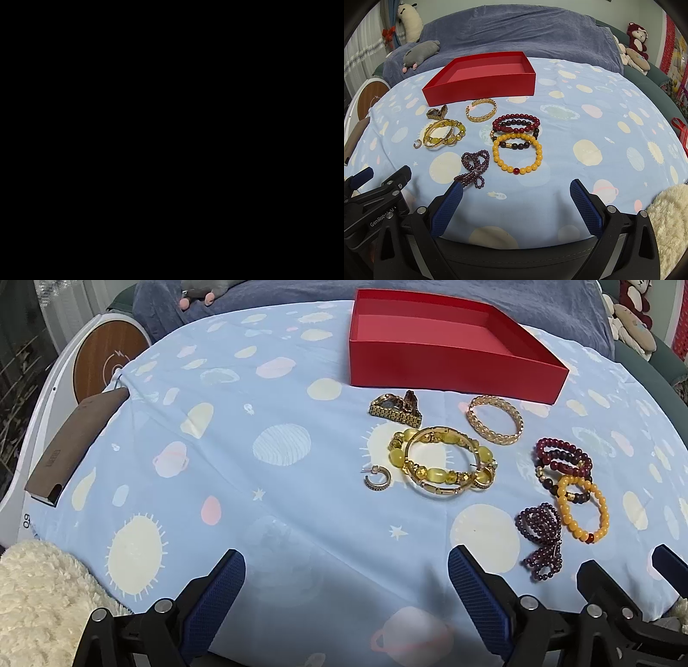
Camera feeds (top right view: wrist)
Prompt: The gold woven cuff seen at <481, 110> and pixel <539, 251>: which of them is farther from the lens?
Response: The gold woven cuff seen at <481, 110>.

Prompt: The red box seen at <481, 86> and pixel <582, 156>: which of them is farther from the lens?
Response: The red box seen at <481, 86>.

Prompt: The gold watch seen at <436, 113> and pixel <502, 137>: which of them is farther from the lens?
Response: The gold watch seen at <436, 113>.

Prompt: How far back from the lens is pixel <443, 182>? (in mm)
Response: Around 145 millimetres.

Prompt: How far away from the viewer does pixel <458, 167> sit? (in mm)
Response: Around 160 millimetres.

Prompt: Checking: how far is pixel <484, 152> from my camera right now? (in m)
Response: Around 0.173 metres.

